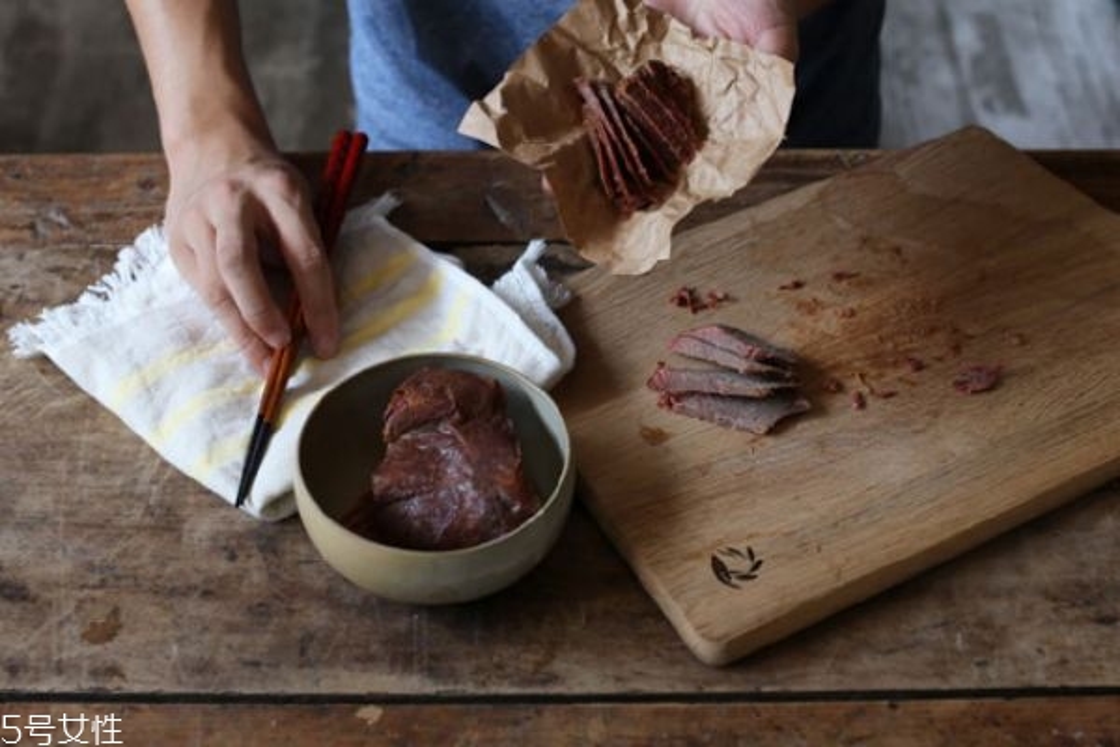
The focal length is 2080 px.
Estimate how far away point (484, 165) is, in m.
1.325
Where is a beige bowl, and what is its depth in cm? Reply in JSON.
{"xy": [363, 449], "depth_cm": 110.1}
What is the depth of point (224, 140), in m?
1.222
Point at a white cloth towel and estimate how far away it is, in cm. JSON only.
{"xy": [223, 393], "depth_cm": 113.7}
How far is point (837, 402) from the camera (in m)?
1.134
